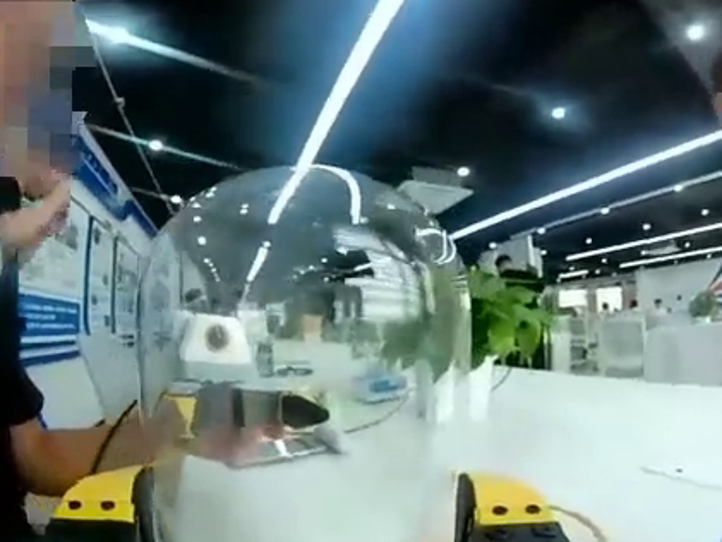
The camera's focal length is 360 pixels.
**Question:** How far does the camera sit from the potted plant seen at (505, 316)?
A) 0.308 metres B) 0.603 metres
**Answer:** B

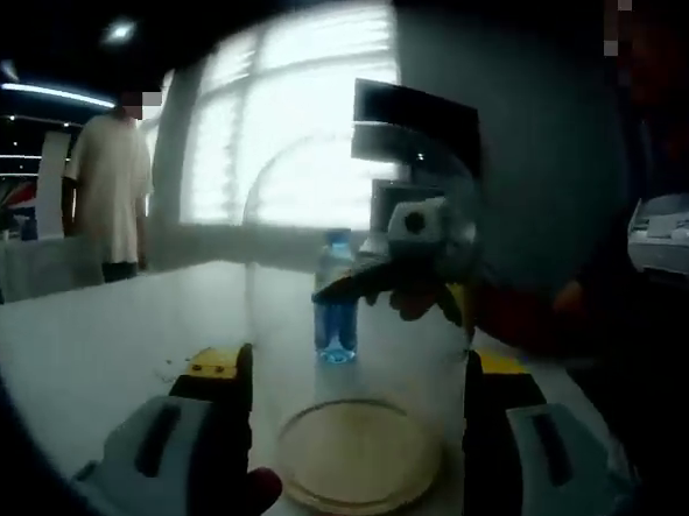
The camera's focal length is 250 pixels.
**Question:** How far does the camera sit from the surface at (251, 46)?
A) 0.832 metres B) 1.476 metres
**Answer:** B

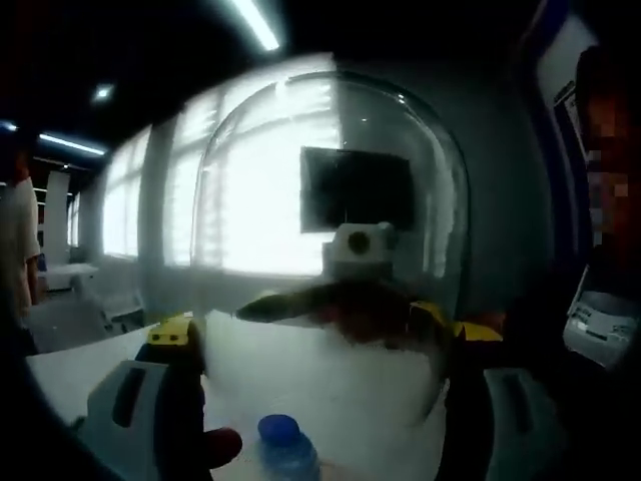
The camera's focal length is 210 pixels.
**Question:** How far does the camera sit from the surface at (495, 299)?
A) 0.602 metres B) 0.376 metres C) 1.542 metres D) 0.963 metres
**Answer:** D

